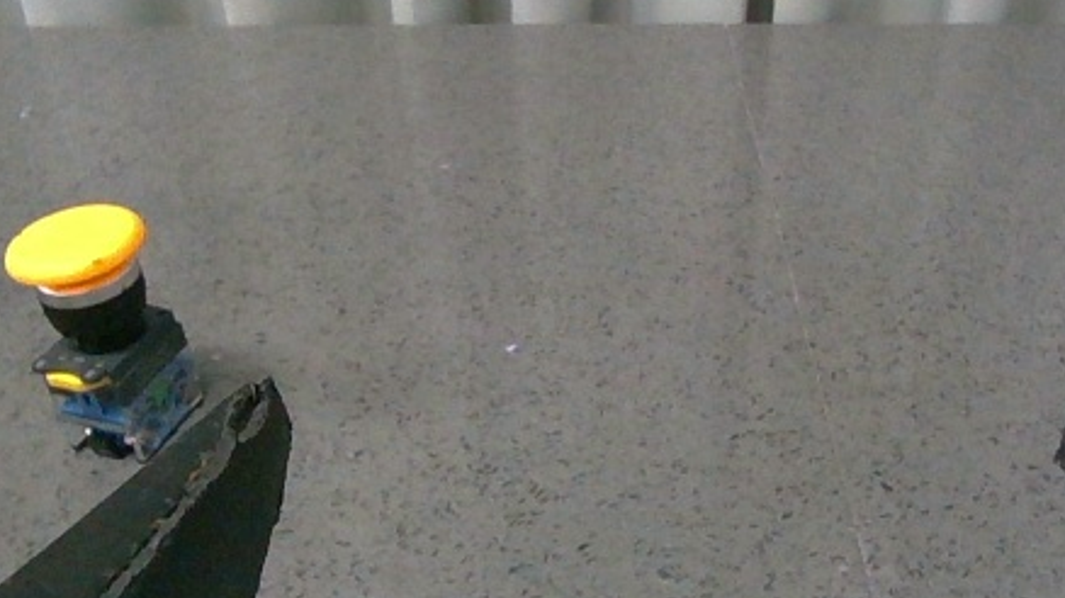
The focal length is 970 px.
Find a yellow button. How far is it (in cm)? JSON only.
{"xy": [69, 251], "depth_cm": 28.3}
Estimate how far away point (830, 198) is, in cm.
45.2
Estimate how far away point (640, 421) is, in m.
0.327
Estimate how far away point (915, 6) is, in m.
0.676
